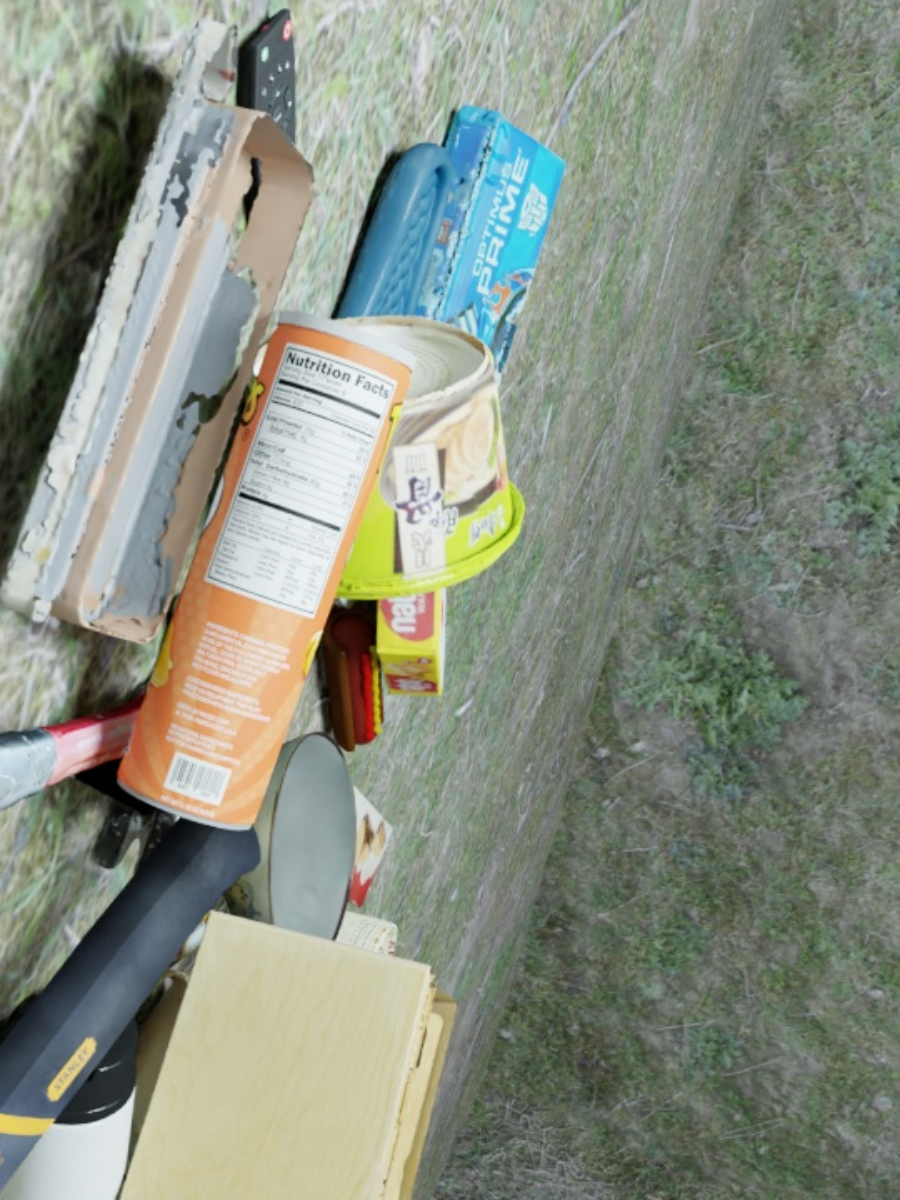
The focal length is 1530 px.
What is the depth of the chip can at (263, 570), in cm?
64.9
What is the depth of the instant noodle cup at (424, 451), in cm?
74.8
